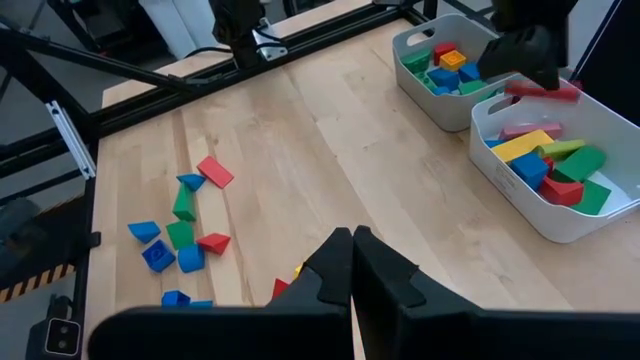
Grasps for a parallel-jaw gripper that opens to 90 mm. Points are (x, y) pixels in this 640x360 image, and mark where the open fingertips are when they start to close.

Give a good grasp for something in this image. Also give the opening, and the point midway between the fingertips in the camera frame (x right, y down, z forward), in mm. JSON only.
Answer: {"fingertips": [[138, 220], [154, 245]], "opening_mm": 67, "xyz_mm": [-276, 79, 506]}

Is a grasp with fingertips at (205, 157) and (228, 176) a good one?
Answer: Yes

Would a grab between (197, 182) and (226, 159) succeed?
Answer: No

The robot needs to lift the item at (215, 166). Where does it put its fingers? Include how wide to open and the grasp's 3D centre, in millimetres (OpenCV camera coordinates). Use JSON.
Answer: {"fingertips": [[207, 182], [226, 166]], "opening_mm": 43, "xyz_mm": [-180, -14, 558]}

